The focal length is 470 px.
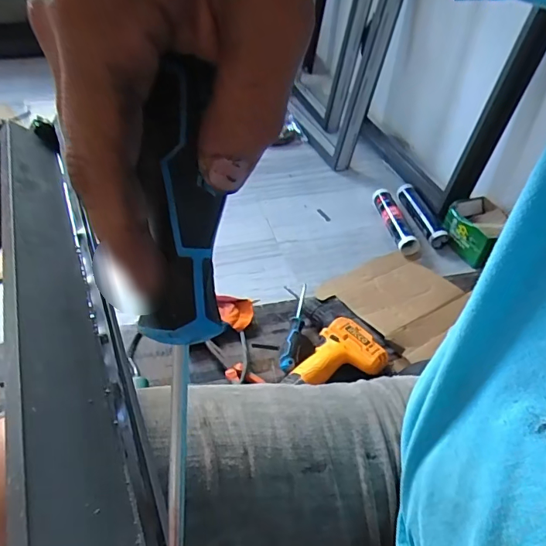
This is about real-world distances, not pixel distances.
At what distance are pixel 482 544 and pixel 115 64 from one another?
25.0cm

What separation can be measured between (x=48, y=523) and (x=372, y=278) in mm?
887

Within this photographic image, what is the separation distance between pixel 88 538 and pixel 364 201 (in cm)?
111.5

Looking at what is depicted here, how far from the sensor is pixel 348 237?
1.116m

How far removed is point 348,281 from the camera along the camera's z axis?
1.011m

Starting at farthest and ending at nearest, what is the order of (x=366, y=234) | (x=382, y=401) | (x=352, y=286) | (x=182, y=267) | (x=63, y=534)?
(x=366, y=234), (x=352, y=286), (x=382, y=401), (x=63, y=534), (x=182, y=267)

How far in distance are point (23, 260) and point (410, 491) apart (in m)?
0.287

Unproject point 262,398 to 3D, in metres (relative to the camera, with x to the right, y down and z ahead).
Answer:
(-0.007, 0.088, 0.323)

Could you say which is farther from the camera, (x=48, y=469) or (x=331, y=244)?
(x=331, y=244)

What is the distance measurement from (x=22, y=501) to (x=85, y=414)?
5.7cm

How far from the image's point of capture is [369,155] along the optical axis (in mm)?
1380

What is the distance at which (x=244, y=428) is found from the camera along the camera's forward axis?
0.294 metres

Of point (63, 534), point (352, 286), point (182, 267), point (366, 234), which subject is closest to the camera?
point (182, 267)

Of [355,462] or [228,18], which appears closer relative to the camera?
[228,18]

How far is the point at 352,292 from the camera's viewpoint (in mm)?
980

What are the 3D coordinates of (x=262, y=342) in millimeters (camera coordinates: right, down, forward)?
(-19, 129, 867)

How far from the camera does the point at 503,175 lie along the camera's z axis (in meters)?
1.077

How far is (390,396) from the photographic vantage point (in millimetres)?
366

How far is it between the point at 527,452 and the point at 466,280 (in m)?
0.862

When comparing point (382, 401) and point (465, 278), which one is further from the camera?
point (465, 278)

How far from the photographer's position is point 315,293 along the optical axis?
0.989 m

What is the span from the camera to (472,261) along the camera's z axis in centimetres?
105.7

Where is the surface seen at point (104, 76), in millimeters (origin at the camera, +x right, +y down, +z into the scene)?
(-44, -51, 122)
